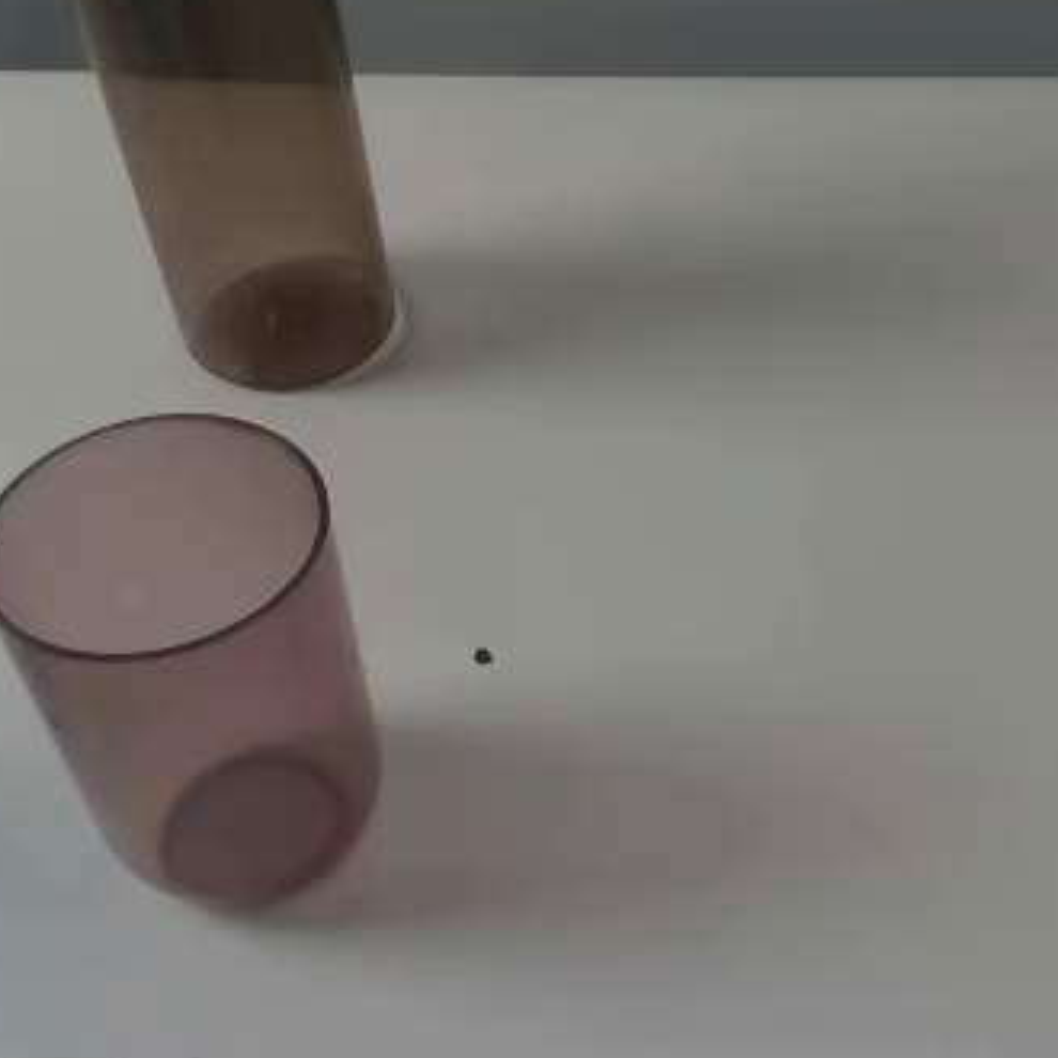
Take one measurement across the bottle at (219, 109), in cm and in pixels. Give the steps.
Physical span: about 6.2 cm
Endpoints: (116, 130), (352, 84)
Span in the image = sqrt((352 - 116)^2 + (130 - 84)^2) = 240 px
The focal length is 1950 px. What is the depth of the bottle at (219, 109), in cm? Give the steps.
Depth = focal length * physical span / span in the image = 1950 * 6.2 / 240 = 50.4 cm
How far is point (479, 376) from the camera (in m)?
0.564
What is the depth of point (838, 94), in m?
0.668
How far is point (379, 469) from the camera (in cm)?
53.8
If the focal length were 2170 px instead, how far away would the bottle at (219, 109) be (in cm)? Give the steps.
Depth = focal length * physical span / span in the image = 2170 * 6.2 / 240 = 56.1 cm
